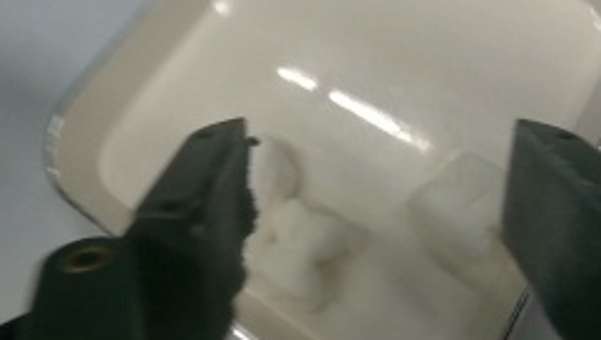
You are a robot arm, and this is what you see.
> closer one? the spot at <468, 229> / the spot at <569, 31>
The spot at <468, 229>
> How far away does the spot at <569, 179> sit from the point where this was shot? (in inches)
About 3.0 in
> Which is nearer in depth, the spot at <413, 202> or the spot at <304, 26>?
The spot at <413, 202>
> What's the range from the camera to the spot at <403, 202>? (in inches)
About 6.1 in
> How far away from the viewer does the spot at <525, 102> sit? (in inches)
About 6.2 in
